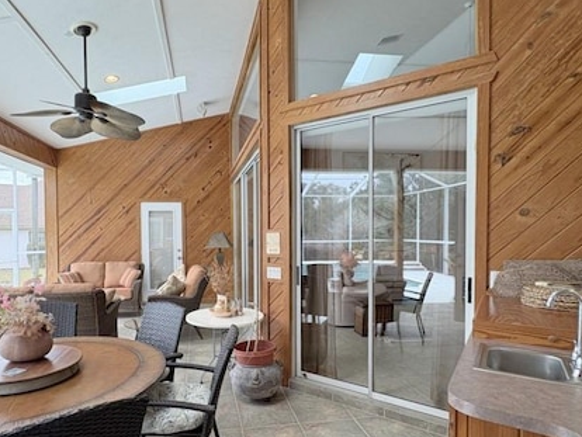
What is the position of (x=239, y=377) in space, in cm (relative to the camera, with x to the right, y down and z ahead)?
(-43, 132, 310)

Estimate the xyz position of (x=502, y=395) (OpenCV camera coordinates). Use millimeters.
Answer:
(703, 600, 1342)

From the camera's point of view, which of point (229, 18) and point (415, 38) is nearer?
point (415, 38)

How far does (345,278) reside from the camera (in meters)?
3.48

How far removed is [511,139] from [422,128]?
0.62 metres

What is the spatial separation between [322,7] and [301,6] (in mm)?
197

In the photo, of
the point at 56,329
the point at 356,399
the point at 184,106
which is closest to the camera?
the point at 56,329

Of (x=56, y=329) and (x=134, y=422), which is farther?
(x=56, y=329)

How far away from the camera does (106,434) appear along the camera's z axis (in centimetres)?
125

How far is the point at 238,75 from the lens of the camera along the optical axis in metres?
5.67

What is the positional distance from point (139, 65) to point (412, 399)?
14.6 feet

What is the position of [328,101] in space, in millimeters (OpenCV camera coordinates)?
(286, -946, 3278)

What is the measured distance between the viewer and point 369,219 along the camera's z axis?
10.7 ft

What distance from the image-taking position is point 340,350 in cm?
352

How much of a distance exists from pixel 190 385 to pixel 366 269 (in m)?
1.67

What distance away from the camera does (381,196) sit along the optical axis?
320cm

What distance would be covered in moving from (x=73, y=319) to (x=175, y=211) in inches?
202

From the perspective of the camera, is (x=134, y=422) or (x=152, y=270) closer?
(x=134, y=422)

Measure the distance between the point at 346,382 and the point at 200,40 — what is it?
12.6 feet

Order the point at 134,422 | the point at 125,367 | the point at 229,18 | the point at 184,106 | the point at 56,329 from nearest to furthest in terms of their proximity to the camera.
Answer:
1. the point at 134,422
2. the point at 125,367
3. the point at 56,329
4. the point at 229,18
5. the point at 184,106

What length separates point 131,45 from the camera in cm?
397

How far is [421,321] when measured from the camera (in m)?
3.15

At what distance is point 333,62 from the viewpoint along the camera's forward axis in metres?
3.44
